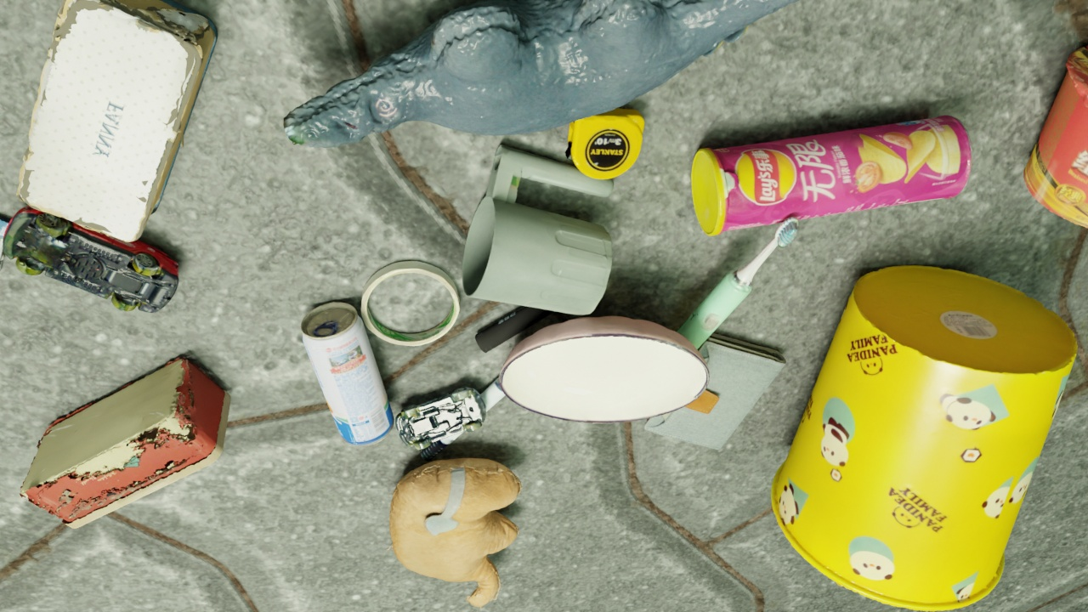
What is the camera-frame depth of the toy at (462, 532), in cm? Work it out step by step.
Edges: (473, 458), (473, 606)
True size across the view ≈ 16.1 cm
Apparent size = 606 - 458 = 148 px
Focal length ≈ 780 px
Distance from the camera = focal length × true size / apparent size = 780 × 16.1 / 148 = 84.9 cm
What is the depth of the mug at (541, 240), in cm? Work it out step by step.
Edges: (567, 162), (522, 306)
True size across the view ≈ 12.3 cm
Apparent size = √((567 - 522)² + (306 - 162)²) = 151 px
Distance from the camera = focal length × true size / apparent size = 780 × 12.3 / 151 = 63.5 cm
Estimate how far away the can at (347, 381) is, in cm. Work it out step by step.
Edges: (323, 303), (370, 443)
True size across the view ≈ 13.3 cm
Apparent size = √((370 - 323)² + (443 - 303)²) = 148 px
Distance from the camera = focal length × true size / apparent size = 780 × 13.3 / 148 = 70.1 cm
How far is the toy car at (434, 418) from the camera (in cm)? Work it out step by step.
Edges: (399, 435), (483, 403)
True size across the view ≈ 8.8 cm
Apparent size = √((483 - 399)² + (435 - 403)²) = 90 px
Distance from the camera = focal length × true size / apparent size = 780 × 8.8 / 90 = 76.3 cm
